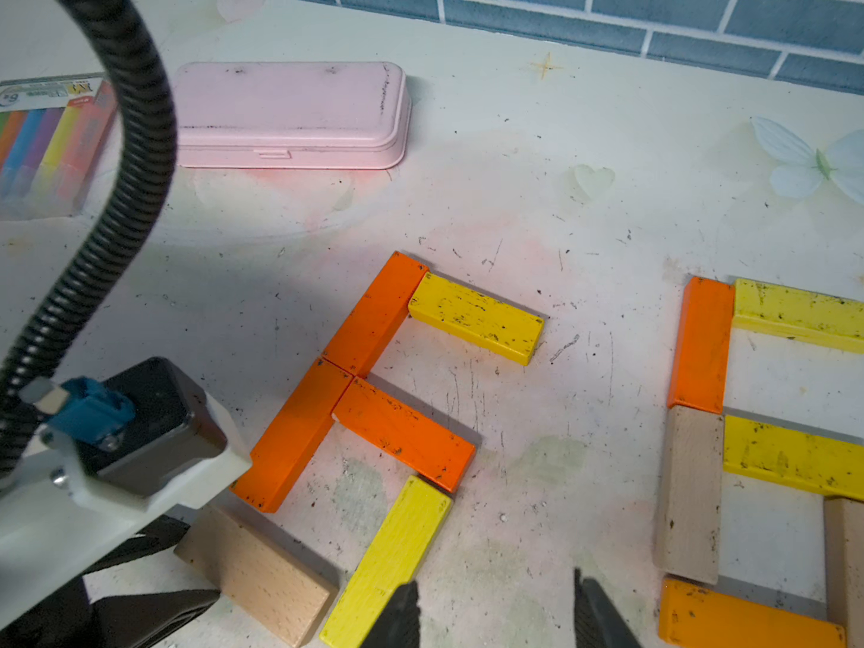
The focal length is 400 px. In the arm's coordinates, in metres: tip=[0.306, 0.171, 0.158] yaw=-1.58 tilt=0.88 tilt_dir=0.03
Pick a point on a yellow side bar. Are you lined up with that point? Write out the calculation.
Yellow side bar: pixel (387, 562)
Spot straight below the gripper: (501, 577)
Offset right in the image ≈ -0.063 m
Offset up in the image ≈ 0.006 m
Image right, in the arm's axes = (cos(yaw), sin(yaw)) = (cos(-1.58), sin(-1.58)) = (-0.009, -1.000)
Image up, in the arm's axes = (-sin(yaw), cos(yaw)) = (1.000, -0.009)
Move = offset right × image right + offset up × image up = -0.063 × (-0.009, -1.000) + 0.006 × (1.000, -0.009) = (0.007, 0.063) m
New position = tip + move = (0.306, 0.171) + (0.007, 0.063) = (0.313, 0.234) m
Distance to move = √(0.007² + 0.063²) = 0.063 m
Lined up (within 0.02 m)? 0.063 ≥ 0.02, so no
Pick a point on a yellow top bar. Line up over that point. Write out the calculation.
Yellow top bar: pixel (476, 318)
Spot straight below the gripper: (501, 577)
Offset right in the image ≈ -0.016 m
Offset up in the image ≈ 0.149 m
Image right, in the arm's axes = (cos(yaw), sin(yaw)) = (cos(-1.58), sin(-1.58)) = (-0.009, -1.000)
Image up, in the arm's axes = (-sin(yaw), cos(yaw)) = (1.000, -0.009)
Move = offset right × image right + offset up × image up = -0.016 × (-0.009, -1.000) + 0.149 × (1.000, -0.009) = (0.149, 0.015) m
New position = tip + move = (0.306, 0.171) + (0.149, 0.015) = (0.455, 0.186) m
Distance to move = √(0.149² + 0.015²) = 0.150 m
Lined up before the move (within 0.02 m)? 0.150 ≥ 0.02, so no
